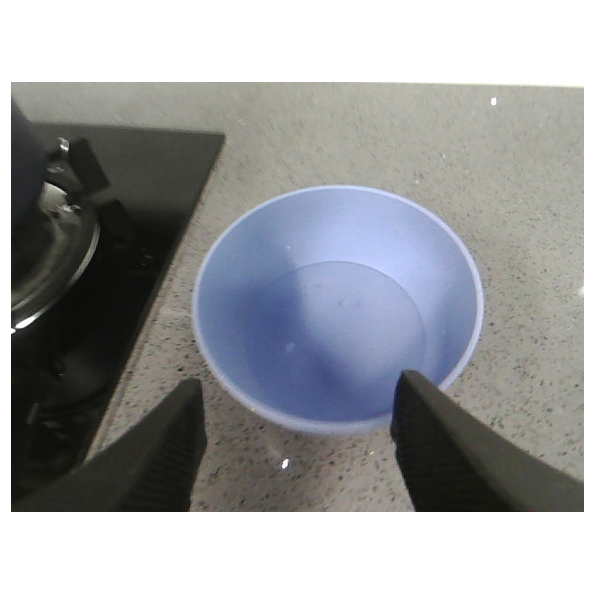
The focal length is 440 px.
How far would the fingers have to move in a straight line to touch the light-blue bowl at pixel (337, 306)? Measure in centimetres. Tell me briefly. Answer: It's 18 centimeters.
